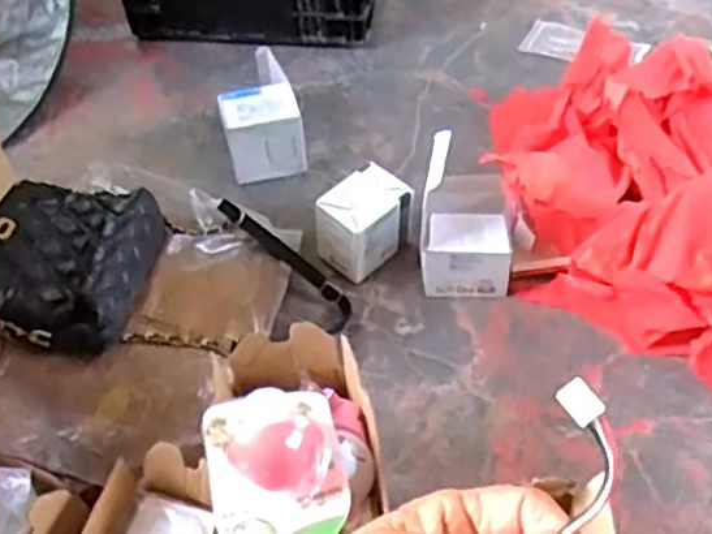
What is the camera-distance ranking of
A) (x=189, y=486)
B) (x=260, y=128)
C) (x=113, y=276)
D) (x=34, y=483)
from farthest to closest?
(x=260, y=128)
(x=113, y=276)
(x=189, y=486)
(x=34, y=483)

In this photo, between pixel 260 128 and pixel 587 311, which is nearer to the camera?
pixel 587 311

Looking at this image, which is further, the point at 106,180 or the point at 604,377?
the point at 106,180

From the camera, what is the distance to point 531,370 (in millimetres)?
909

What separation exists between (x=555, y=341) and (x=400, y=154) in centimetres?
39.3

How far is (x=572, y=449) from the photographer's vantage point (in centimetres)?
85.3

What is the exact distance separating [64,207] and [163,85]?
46.0cm

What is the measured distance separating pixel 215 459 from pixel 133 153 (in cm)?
73.9

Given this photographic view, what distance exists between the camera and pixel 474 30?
1409 millimetres

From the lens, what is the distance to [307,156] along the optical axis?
1.206 meters

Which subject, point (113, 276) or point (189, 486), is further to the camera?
point (113, 276)

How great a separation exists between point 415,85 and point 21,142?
619mm

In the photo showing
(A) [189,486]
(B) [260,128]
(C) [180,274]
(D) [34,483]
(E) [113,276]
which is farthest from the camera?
(B) [260,128]

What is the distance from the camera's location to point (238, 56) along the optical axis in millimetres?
1425

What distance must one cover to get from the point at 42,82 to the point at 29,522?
906 mm

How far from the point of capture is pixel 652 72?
3.687 feet

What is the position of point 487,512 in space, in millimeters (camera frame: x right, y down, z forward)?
(45, 84, 280)

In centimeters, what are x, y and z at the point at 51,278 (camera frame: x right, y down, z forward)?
(-31.4, 1.1, 85.5)

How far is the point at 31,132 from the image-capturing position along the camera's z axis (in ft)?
4.224

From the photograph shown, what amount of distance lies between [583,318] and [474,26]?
666mm

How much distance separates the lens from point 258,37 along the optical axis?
4.791 ft

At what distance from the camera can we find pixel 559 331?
946mm

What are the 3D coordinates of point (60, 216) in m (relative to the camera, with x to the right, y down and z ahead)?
(-0.335, -0.057, 0.940)
